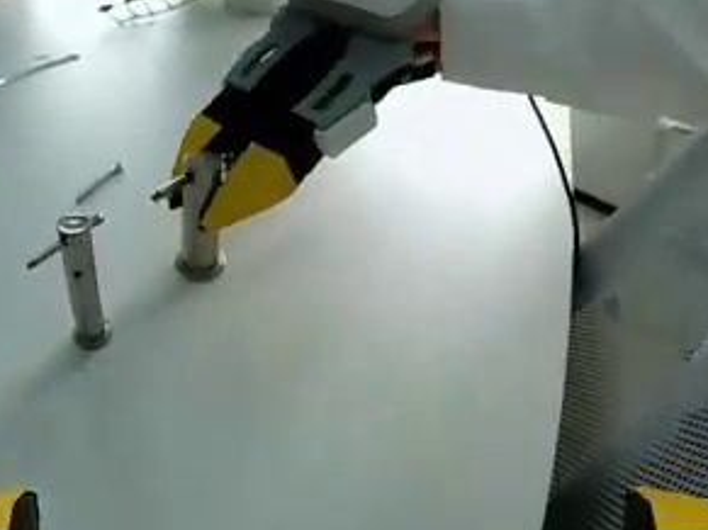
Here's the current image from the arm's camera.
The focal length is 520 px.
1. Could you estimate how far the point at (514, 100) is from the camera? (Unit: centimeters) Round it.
Somewhere near 69 centimeters.
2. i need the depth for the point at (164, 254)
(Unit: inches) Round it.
That's 11 inches.
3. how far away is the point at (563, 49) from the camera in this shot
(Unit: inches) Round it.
Close to 10 inches.
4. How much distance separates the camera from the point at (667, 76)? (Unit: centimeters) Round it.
The point at (667, 76) sits about 25 centimeters away.
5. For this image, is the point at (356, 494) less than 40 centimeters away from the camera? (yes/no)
Yes.
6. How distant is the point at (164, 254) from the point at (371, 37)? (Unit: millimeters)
I'd say 161 millimeters.
